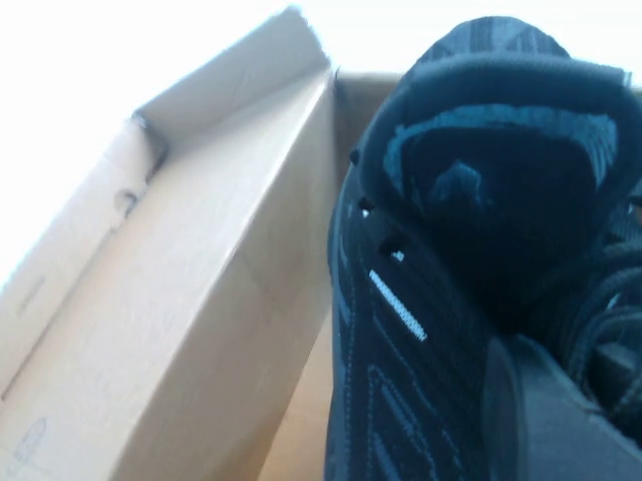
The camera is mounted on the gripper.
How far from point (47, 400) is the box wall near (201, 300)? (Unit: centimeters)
11.9
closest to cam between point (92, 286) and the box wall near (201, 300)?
box wall near (201, 300)
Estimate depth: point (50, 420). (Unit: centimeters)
31.2
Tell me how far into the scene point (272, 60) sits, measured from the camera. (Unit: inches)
15.0
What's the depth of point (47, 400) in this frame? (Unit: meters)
0.333
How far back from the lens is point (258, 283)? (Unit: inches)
12.6
